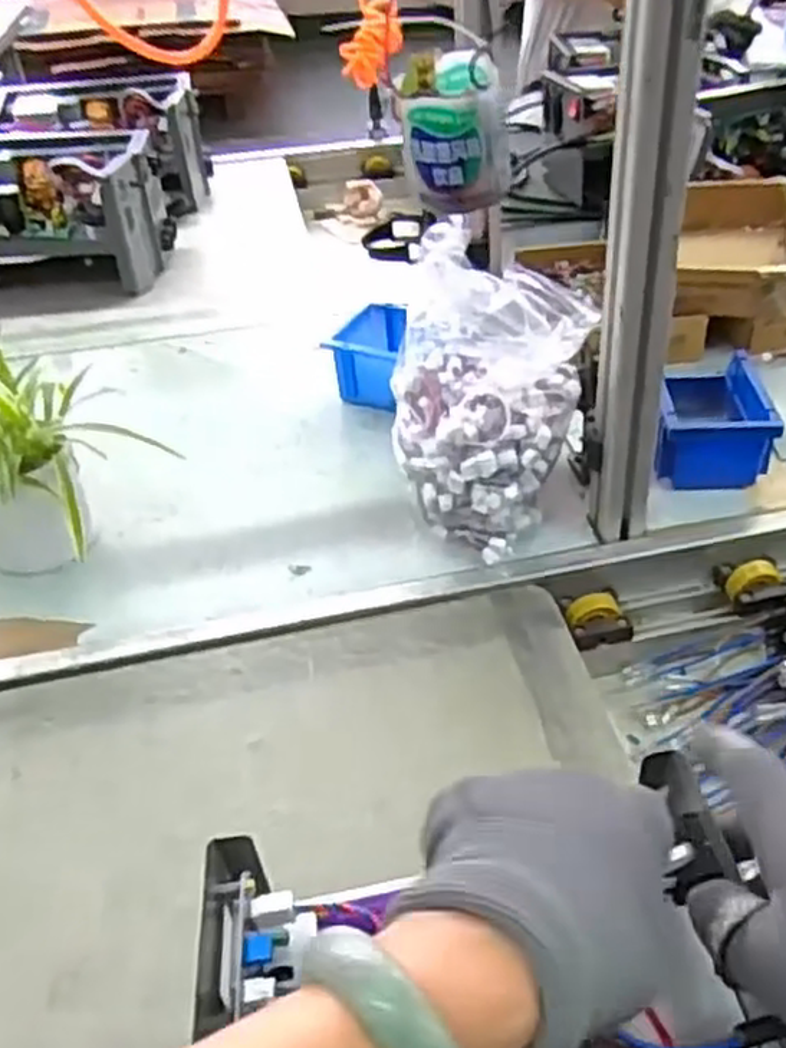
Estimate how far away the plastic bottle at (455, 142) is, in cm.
55.3
